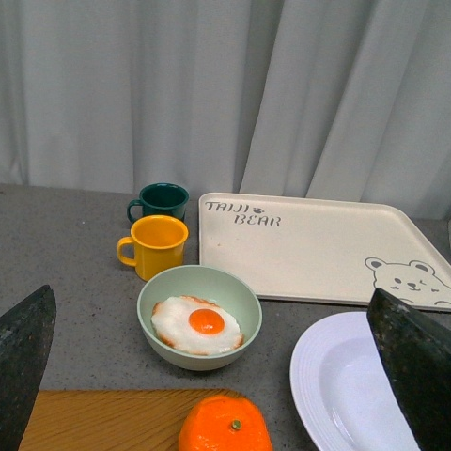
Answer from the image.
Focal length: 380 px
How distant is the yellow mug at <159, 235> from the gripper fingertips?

Distance is 43.8 cm.

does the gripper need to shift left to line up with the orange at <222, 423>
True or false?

false

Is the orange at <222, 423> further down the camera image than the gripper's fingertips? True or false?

True.

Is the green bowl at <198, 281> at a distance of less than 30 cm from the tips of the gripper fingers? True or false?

false

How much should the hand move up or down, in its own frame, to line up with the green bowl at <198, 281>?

It's 22.1 cm down in the gripper's frame.

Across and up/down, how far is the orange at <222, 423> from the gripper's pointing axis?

You'd move 2.7 cm right and 20.6 cm down.

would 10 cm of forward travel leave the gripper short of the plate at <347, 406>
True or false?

true

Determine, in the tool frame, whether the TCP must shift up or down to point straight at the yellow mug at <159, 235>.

The gripper should go down.

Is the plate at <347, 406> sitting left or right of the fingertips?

Right.

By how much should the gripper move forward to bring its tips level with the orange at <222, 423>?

Around 9.6 cm forward.

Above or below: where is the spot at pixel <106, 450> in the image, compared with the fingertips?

In the image, the spot at pixel <106, 450> is below the fingertips.

